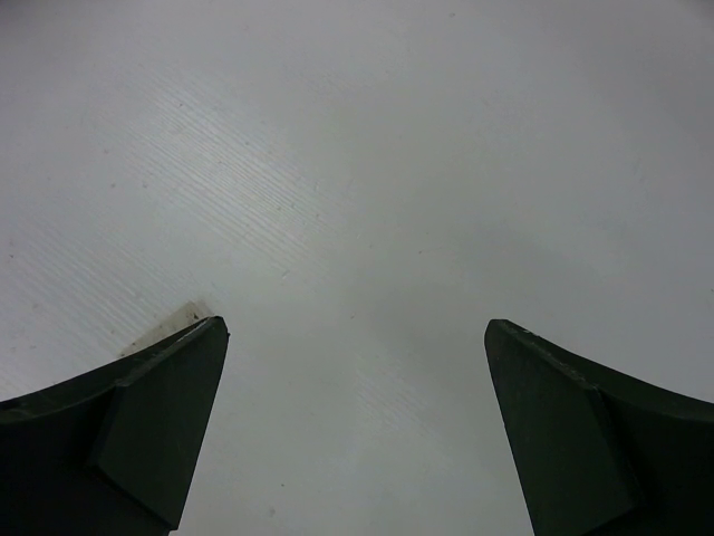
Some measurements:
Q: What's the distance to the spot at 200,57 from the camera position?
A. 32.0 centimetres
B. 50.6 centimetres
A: A
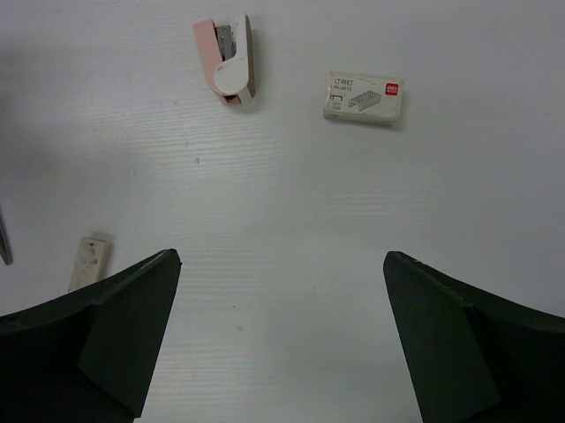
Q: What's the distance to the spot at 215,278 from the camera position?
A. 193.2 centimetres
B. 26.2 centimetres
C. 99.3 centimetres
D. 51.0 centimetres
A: B
